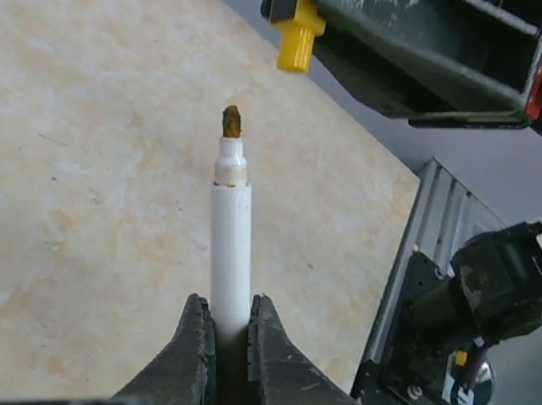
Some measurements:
[request] Tell me if the spot at [103, 32] is nearer to the camera than 1000 mm. True or false?
[reply] true
[request] How far apart are the spot at [108, 365] and the spot at [405, 345] in real space, point to point? Give it in millimetres. Digits only.
[reply] 295
[request] Estimate the distance that separates the spot at [103, 32] and the spot at [425, 267]. Give it in millimetres. Digits only.
[reply] 431
[request] Say which is nearer to the lens: the spot at [425, 267] or the spot at [54, 387].
[reply] spot at [54, 387]
[request] Can you estimate how far the spot at [48, 201] is from the spot at [534, 139]? Give it in millimetres. Digits only.
[reply] 620
